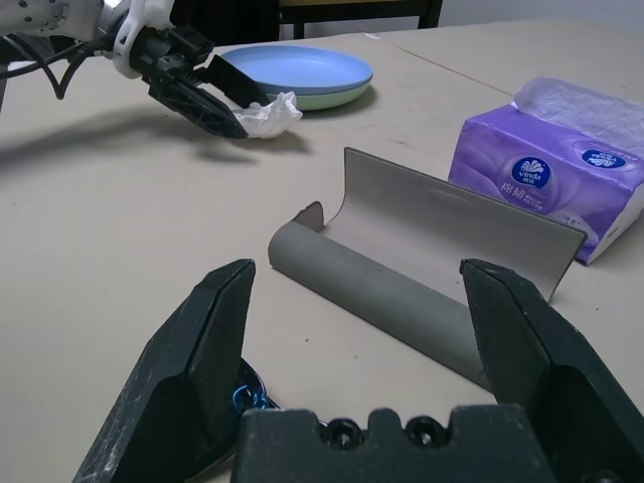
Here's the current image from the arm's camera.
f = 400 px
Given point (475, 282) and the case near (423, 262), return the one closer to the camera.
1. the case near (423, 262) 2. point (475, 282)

2

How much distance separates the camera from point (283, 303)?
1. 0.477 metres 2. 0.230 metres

2

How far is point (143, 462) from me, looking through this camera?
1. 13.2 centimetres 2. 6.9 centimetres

2

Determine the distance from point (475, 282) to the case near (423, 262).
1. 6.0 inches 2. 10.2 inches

1

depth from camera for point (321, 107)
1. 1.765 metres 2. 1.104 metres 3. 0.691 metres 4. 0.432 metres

4

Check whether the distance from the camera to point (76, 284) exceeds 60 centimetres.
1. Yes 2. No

2

